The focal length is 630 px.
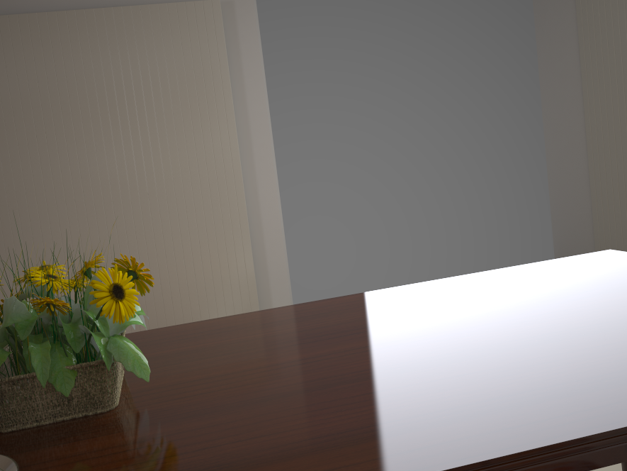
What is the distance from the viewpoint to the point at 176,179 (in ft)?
12.1

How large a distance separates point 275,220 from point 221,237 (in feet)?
1.18

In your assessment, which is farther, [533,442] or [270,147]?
[270,147]

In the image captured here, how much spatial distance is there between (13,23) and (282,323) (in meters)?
2.96

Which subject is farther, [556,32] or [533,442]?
[556,32]

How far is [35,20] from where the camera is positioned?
3.41 metres

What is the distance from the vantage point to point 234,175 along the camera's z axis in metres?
3.76

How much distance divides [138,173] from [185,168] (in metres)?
0.27

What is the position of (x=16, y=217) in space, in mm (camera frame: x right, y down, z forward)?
(-1674, -104, 3552)

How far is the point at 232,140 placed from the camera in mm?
3724

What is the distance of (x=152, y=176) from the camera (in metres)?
3.66

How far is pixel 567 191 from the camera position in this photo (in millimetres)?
4079

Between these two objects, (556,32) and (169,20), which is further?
(556,32)

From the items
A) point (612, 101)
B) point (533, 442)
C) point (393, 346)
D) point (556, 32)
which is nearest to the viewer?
point (533, 442)

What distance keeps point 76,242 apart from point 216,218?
807 millimetres

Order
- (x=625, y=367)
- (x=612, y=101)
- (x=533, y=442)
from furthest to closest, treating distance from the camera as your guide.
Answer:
1. (x=612, y=101)
2. (x=625, y=367)
3. (x=533, y=442)

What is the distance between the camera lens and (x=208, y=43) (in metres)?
3.61

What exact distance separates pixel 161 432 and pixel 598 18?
349cm

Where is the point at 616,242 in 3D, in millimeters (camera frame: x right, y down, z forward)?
(1773, 42, 3676)

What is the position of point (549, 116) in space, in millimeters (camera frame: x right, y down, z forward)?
(1577, -791, 4118)

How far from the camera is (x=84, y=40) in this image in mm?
3474

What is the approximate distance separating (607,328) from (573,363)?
0.52ft

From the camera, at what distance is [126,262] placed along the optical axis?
107 centimetres
